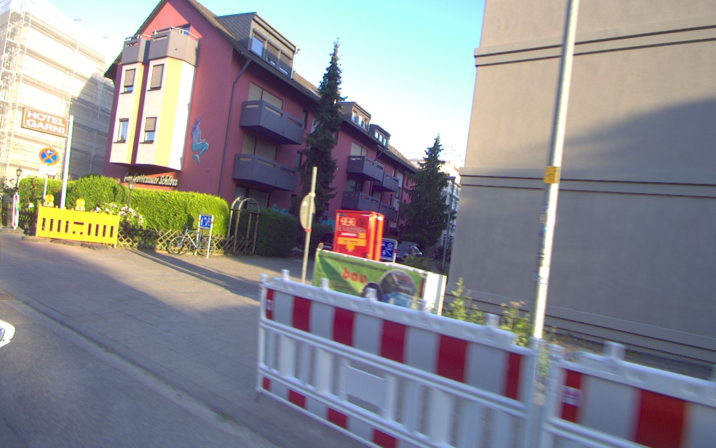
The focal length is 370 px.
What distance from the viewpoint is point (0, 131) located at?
27860 mm

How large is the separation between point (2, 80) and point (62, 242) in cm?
2557

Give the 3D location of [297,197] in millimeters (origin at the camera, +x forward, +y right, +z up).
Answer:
(24693, -4207, 2352)

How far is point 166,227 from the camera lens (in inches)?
589

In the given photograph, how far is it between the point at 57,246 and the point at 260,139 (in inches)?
470

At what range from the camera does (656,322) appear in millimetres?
7065

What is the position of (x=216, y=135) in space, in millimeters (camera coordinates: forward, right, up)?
(19090, -7411, 4905)

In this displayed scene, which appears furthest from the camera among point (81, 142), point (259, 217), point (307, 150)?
point (81, 142)

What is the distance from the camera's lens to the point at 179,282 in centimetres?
822

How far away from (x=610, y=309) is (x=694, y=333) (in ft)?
4.34

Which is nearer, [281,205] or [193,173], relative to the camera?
[193,173]

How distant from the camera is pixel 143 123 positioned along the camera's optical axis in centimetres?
2008

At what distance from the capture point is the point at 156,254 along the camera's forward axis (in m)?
12.6

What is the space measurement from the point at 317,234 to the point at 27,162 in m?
25.1

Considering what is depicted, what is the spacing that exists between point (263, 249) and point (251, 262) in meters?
1.78

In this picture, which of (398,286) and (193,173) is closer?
(398,286)

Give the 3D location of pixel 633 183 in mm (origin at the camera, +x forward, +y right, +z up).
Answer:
(7354, 5460, 980)

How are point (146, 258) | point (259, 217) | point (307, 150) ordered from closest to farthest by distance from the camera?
point (146, 258) → point (259, 217) → point (307, 150)

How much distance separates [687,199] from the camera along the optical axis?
6.95m

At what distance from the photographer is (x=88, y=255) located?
10552mm

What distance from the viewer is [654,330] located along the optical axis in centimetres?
700

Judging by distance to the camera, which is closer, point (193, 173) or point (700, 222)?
point (700, 222)

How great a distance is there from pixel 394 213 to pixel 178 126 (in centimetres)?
2200
